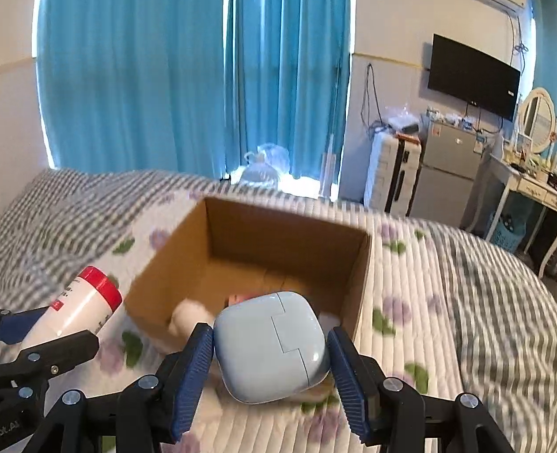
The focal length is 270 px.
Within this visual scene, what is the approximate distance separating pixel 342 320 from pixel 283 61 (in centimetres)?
206.8

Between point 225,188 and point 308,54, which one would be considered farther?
point 308,54

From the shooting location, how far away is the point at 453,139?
135.2 centimetres

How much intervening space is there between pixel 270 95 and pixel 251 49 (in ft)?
1.383

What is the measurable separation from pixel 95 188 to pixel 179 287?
1.325 ft

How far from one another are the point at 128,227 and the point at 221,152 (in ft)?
5.904

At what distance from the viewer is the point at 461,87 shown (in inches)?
55.13

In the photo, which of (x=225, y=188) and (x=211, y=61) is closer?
(x=225, y=188)

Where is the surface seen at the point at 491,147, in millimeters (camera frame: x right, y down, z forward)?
(1533, -625, 1472)

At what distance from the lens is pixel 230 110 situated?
2.050 metres

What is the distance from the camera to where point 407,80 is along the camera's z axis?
1.574 m

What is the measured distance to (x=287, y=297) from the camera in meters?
0.114

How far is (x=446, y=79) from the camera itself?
4.656ft

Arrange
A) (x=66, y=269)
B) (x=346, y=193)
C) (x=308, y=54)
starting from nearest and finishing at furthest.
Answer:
(x=66, y=269) < (x=308, y=54) < (x=346, y=193)

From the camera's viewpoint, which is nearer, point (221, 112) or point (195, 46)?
point (195, 46)

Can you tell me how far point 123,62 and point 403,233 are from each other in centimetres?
133.4

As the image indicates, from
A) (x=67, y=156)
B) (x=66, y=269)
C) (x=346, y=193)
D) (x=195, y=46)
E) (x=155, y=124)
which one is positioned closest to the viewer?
(x=66, y=269)

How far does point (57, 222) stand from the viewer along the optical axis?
0.397m

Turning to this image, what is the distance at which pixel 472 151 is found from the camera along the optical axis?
1340 mm

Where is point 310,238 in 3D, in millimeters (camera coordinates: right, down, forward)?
(40, 14, 343)

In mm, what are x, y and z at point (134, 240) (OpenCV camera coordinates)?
(-244, 18, 416)

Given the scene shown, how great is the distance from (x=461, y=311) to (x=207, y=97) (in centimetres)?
189.6

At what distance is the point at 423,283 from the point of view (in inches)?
14.92
